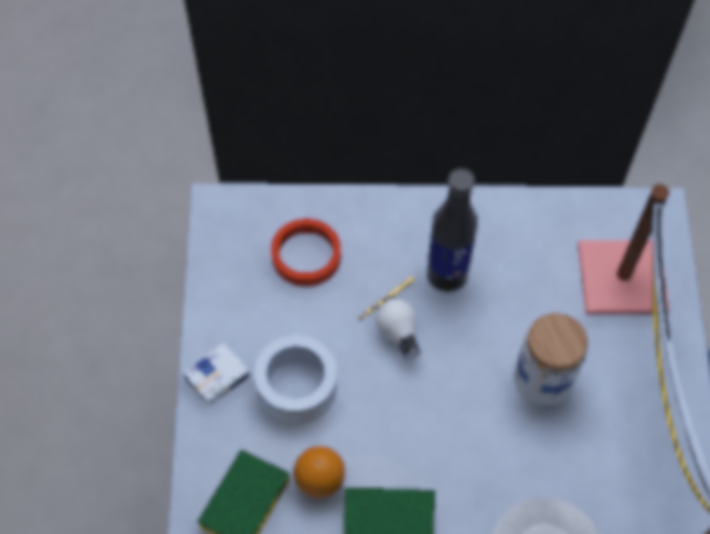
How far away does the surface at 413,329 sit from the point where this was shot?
1.50 m

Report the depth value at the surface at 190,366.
1.51 m

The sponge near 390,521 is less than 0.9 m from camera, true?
Nope

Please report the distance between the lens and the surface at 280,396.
1.44 m

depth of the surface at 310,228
1.60 m

